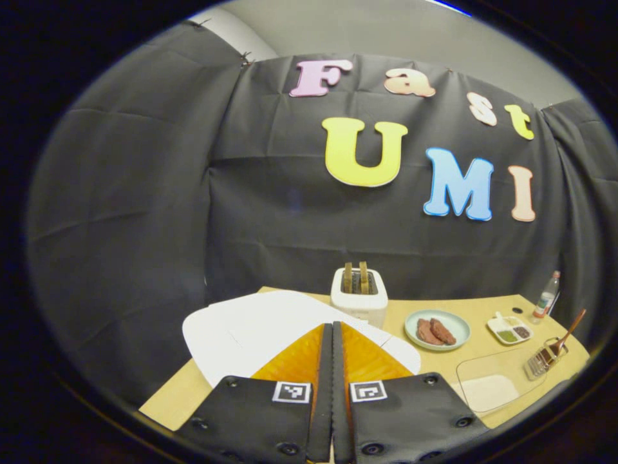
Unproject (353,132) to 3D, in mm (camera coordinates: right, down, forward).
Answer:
(170, -461, 733)

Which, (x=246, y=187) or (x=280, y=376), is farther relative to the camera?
(x=246, y=187)

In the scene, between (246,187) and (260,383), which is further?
(246,187)

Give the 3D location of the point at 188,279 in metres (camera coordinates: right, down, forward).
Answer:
(-0.569, 0.246, 0.826)

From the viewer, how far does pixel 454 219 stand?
2.207 ft

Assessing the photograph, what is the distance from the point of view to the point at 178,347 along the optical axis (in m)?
0.69

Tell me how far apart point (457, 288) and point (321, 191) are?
0.74 metres

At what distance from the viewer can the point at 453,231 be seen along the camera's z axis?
677 millimetres

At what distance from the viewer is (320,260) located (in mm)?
811

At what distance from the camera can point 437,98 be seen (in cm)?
62.0

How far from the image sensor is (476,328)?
42.6 centimetres

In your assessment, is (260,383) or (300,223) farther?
(300,223)

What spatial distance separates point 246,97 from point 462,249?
1352mm

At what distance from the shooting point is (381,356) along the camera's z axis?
3.47 inches

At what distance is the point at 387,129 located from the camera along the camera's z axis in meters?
0.70

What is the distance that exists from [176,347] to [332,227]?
0.98 meters

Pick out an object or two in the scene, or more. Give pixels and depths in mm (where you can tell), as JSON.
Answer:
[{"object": "rice cooker", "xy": [250, 329]}, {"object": "bottle", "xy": [545, 299]}, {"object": "white toaster", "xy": [358, 298], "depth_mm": 425}, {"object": "pale green plate", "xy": [458, 327], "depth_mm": 449}, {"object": "wooden spoon", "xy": [576, 322]}, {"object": "wire chopstick holder", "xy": [541, 363]}]

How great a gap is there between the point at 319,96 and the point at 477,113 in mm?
788
